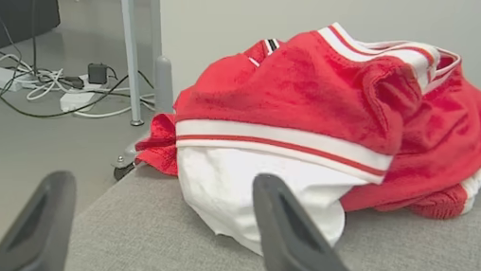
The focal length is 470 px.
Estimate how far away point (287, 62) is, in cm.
29.3
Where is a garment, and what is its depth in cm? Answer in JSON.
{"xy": [336, 113], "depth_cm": 26.9}
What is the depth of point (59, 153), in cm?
123.9
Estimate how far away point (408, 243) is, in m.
0.290
